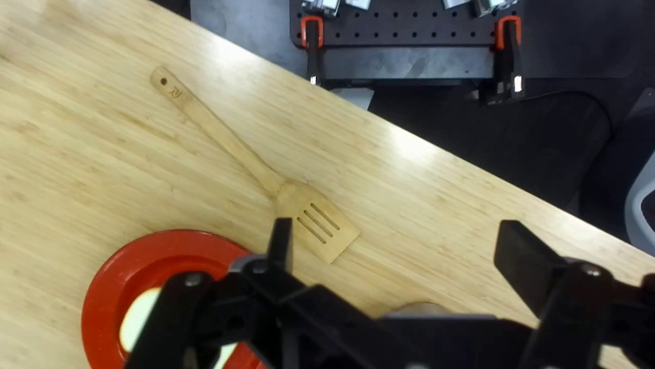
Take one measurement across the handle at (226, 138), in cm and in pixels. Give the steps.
True size ≈ 19.8 cm
Endpoints: (153, 71), (280, 188)
Size in the image = √((280 - 153)² + (188 - 71)²) = 173 px
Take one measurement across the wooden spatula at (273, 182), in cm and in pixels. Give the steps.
True size ≈ 30.2 cm
Endpoints: (158, 67), (342, 251)
Size in the image = √((342 - 158)² + (251 - 67)²) = 260 px
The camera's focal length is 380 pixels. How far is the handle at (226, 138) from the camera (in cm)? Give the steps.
Distance from the camera = focal length · true size / size in the image = 380 · 19.8 / 173 = 43.5 cm
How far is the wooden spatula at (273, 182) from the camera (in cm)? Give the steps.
Distance from the camera = focal length · true size / size in the image = 380 · 30.2 / 260 = 44.1 cm
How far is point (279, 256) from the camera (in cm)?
12.6
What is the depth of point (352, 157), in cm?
43.9
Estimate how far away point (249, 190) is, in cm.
45.0
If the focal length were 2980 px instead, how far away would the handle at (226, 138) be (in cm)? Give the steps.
Distance from the camera = focal length · true size / size in the image = 2980 · 19.8 / 173 = 341.1 cm
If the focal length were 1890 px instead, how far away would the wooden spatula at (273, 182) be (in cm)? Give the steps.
Distance from the camera = focal length · true size / size in the image = 1890 · 30.2 / 260 = 219.5 cm
